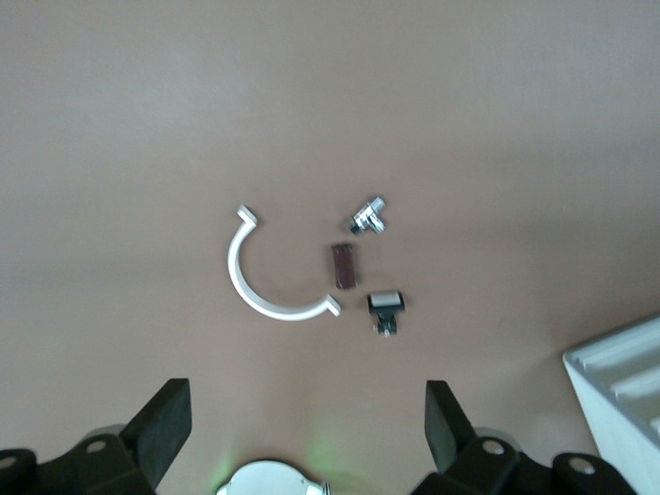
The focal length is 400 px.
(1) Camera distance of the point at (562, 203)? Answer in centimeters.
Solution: 53.9
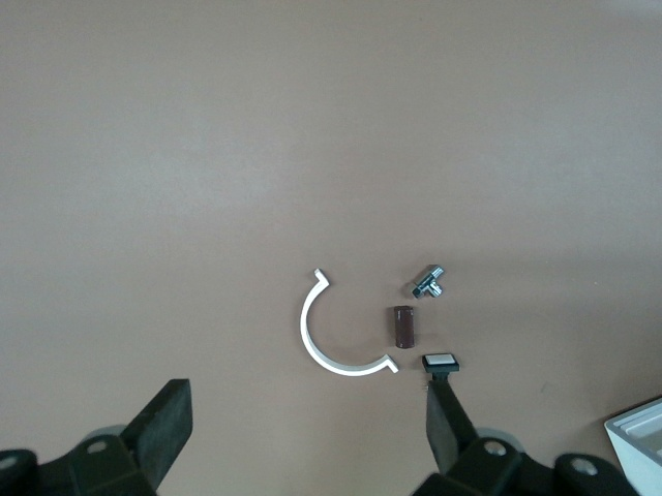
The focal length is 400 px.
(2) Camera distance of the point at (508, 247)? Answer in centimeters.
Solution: 62.0
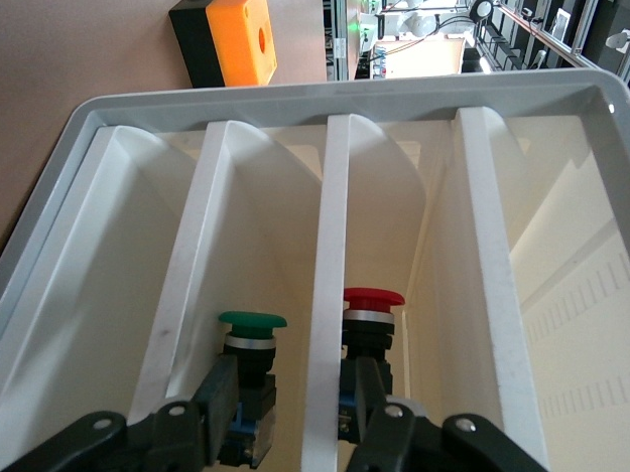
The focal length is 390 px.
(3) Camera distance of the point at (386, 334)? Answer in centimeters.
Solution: 21.0
